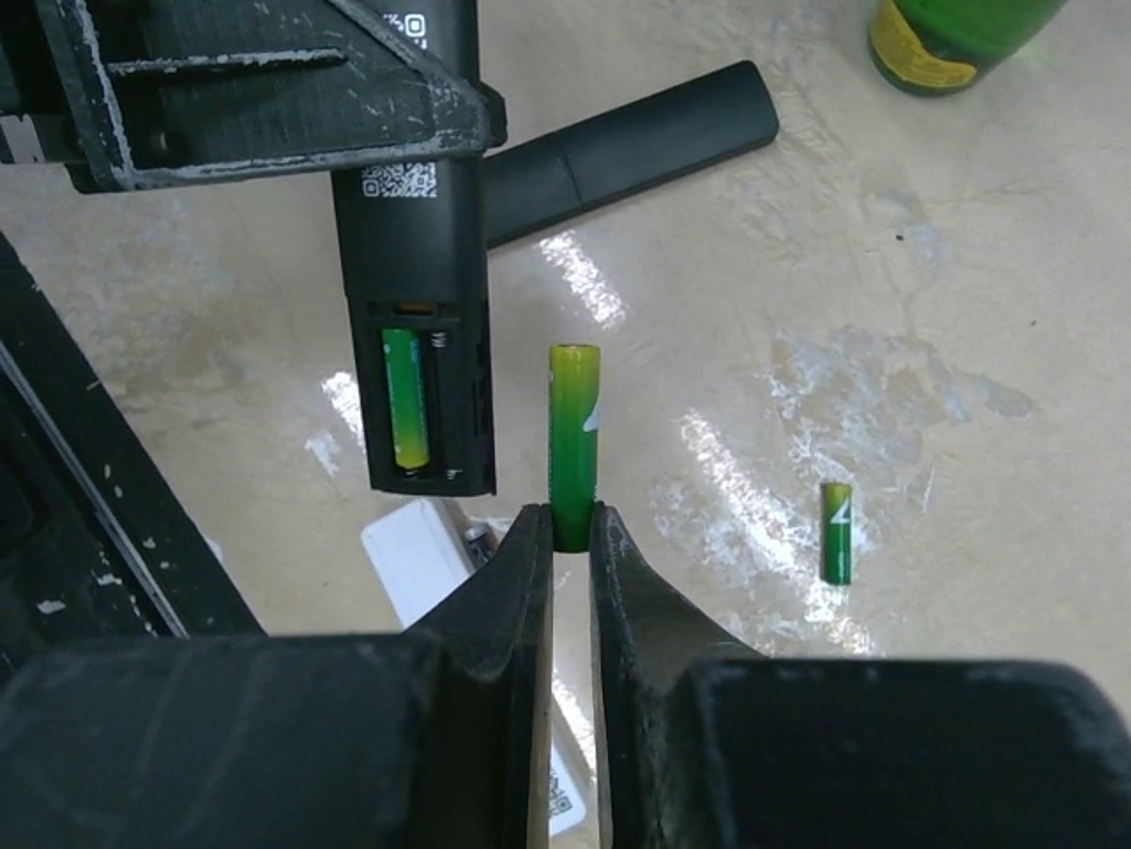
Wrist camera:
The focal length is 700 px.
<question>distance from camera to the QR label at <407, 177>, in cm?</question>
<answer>17.1 centimetres</answer>
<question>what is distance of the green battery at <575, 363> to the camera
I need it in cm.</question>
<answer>13.4 centimetres</answer>
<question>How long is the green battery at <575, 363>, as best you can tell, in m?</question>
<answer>0.042 metres</answer>
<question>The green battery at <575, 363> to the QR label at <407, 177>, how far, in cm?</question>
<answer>7.5 centimetres</answer>
